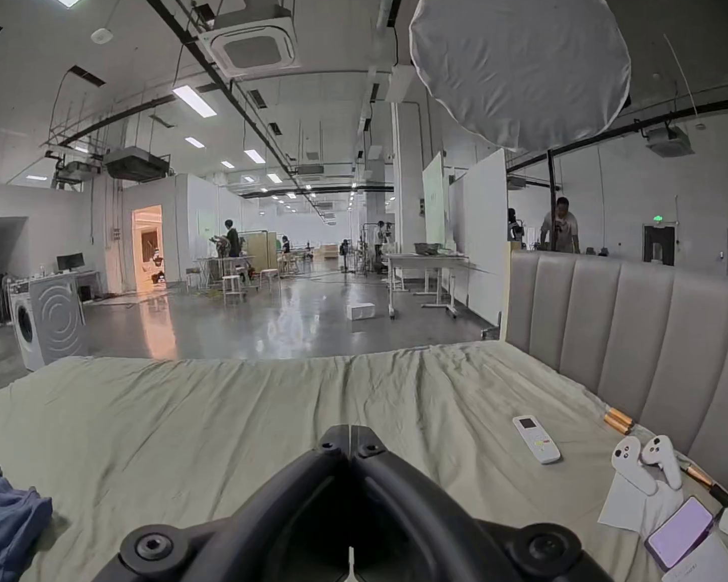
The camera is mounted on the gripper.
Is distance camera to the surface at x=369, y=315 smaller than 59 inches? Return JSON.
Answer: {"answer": false}
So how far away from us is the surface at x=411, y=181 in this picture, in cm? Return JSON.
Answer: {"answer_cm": 566.5}
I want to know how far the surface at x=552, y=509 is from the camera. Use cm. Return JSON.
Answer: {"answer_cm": 28.1}
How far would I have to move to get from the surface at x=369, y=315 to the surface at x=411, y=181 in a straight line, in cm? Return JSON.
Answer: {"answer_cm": 361.1}
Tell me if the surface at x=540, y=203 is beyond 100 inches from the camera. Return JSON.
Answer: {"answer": true}
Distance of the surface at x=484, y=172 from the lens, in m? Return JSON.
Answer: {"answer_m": 2.736}
